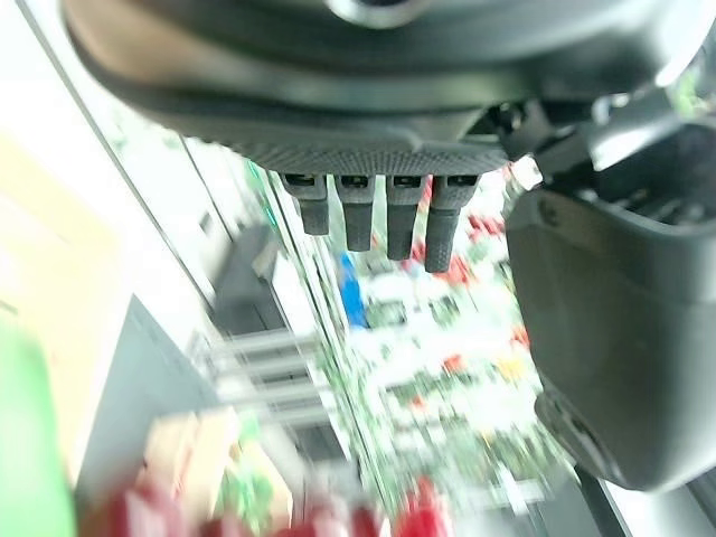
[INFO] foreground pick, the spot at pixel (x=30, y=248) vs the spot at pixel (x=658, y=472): the spot at pixel (x=658, y=472)
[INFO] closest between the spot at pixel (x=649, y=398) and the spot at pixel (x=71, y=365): the spot at pixel (x=649, y=398)
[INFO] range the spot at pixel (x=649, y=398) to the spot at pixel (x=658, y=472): 0.022 m
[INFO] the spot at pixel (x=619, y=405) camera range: 0.075 m
